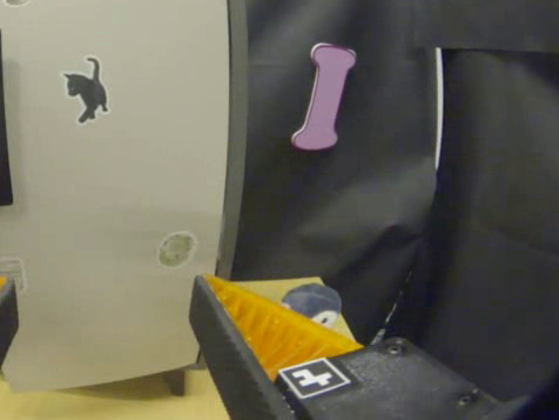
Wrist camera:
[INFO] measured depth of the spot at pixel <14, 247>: 236 millimetres
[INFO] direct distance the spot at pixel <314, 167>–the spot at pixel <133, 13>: 849 millimetres
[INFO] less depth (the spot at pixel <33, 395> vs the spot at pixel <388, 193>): The spot at pixel <33, 395>
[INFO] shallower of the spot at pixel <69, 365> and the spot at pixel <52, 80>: The spot at pixel <52, 80>
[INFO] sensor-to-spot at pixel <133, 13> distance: 228 millimetres
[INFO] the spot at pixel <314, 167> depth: 1053 millimetres
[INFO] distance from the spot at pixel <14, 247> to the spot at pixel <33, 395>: 442 millimetres
